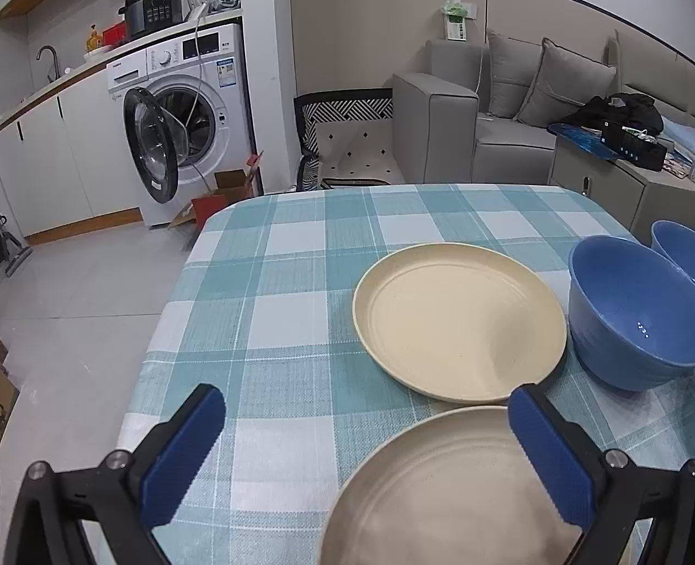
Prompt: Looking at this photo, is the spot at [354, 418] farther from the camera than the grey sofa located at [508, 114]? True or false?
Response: false

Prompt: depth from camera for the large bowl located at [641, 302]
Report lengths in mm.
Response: about 252 millimetres

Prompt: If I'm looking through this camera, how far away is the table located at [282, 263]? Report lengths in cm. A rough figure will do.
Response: about 40 centimetres

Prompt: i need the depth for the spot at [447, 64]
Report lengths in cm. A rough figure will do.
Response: about 140 centimetres

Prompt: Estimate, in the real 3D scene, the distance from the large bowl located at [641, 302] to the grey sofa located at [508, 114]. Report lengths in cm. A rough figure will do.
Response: about 149 centimetres

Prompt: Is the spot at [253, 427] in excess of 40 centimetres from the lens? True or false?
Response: false

